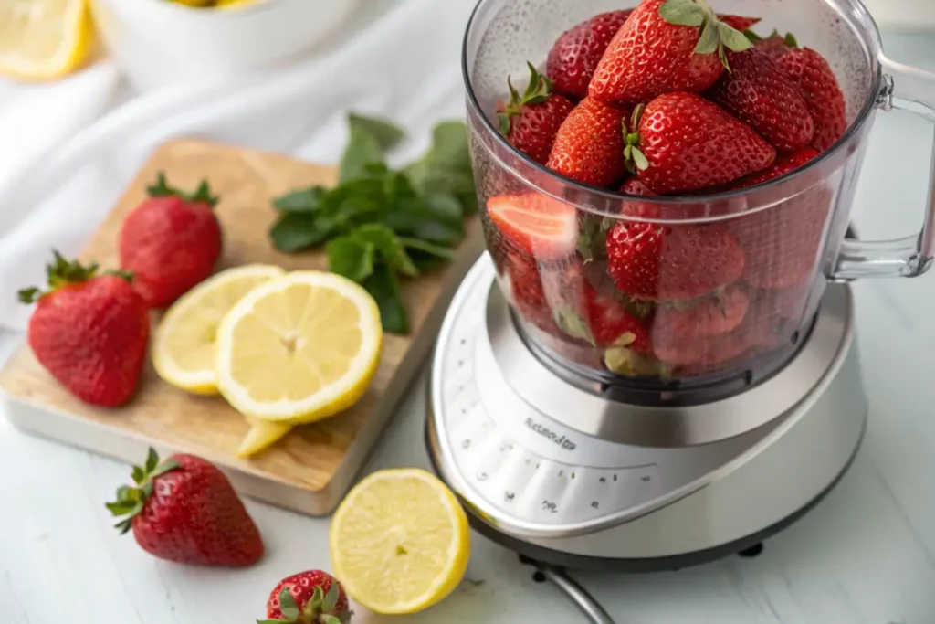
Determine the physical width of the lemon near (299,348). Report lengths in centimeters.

That'd be about 5.6 centimeters.

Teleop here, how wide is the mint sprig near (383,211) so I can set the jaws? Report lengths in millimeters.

Just about 71 millimeters.

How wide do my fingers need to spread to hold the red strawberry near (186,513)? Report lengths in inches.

Somewhere near 1.5 inches.

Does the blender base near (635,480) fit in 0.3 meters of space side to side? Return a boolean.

true

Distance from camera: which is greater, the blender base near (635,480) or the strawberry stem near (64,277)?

Looks like the strawberry stem.

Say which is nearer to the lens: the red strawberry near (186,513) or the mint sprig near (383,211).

It looks like the red strawberry is nearer.

